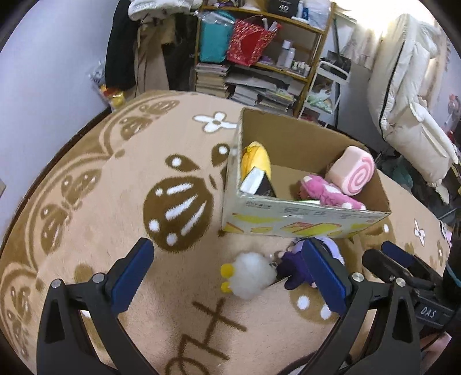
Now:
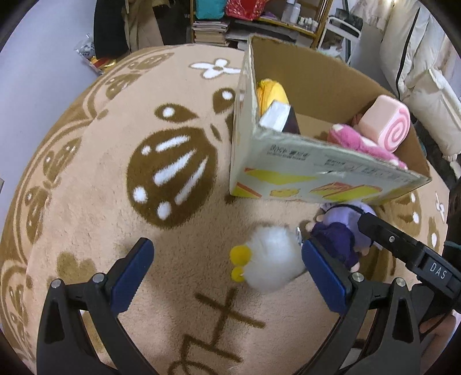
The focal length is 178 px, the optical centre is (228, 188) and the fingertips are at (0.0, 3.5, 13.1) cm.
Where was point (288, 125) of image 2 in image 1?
[261, 186]
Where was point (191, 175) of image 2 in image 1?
[193, 214]
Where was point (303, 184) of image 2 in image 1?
[274, 224]
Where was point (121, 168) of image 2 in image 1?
[138, 205]
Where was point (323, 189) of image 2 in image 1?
[290, 227]
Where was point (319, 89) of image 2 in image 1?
[296, 146]
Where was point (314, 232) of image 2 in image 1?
[283, 258]
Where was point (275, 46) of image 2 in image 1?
[261, 116]
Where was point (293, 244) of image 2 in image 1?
[267, 265]
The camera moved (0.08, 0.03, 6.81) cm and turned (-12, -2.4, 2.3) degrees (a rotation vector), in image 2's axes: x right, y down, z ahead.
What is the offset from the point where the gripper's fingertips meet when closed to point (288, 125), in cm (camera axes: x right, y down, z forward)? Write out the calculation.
In image 1: (261, 186)
Lens distortion: too large to triangulate
Depth by eye ~ 11.3 cm
Right of the camera ~ 4.2 cm
Down from the camera ~ -4.4 cm
Offset = (right, down, depth) - fingertips = (4.2, -4.4, 11.3) - (0.0, 3.5, 13.1) = (4.2, -7.9, -1.8) cm
Would closing now pinch that exact spot? no
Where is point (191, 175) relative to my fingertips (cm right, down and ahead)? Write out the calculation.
In image 1: (193, 214)
Lens distortion: small
With the camera's turn undone = (193, 214) rotated by (12, 2.4, -2.3) degrees = (201, 178)
Disparity in x = 201 - 191 = 10 px
Pixels from centre = 201 - 228 = -27 px
Depth = (focal length * move right - pixels from centre * move ahead) / disparity = (178 * 0.08 - (-27) * 6.81) / 10 = (14.24 - (-183.87)) / 10 = 198.11 / 10 = 19.8 cm
Right of the camera = (x - centre x) * depth / focal length = (191 - 228) * 19.8 / 178 = -4.1 cm
Down from the camera = (y - centre y) * depth / focal length = (175 - 188) * 19.8 / 178 = -1.4 cm
Offset = (right, down, depth) - fingertips = (-4.1, -1.4, 19.8) - (0.0, 3.5, 13.1) = (-4.1, -4.9, 6.7) cm
Would closing now pinch that exact spot? no
